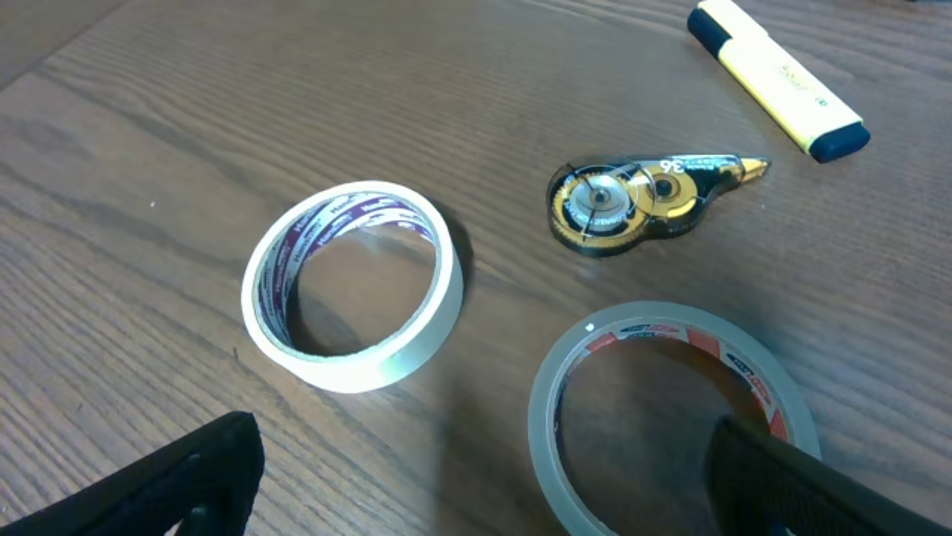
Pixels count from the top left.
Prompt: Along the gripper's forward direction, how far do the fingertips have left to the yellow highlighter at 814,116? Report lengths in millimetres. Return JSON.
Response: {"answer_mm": 155}

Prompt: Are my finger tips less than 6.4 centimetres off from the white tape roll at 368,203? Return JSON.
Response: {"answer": false}

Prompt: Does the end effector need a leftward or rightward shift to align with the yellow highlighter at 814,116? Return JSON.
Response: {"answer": "right"}

